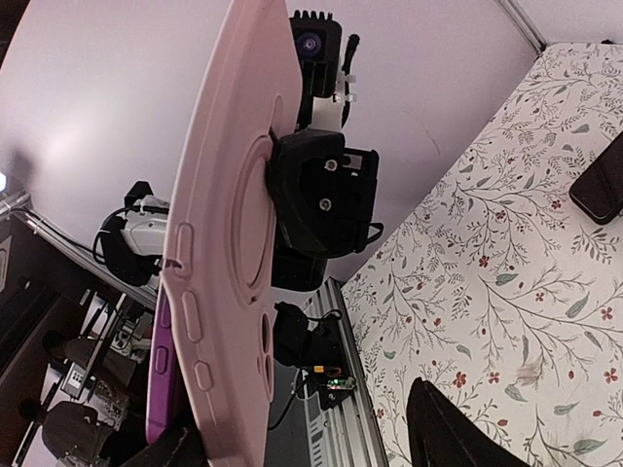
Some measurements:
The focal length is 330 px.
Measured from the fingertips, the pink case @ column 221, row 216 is 6.3 cm away.
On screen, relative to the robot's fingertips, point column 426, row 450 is lower.
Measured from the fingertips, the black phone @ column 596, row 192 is 39.2 cm away.
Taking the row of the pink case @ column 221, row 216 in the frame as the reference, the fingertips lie below it.
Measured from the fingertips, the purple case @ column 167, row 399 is 4.6 cm away.
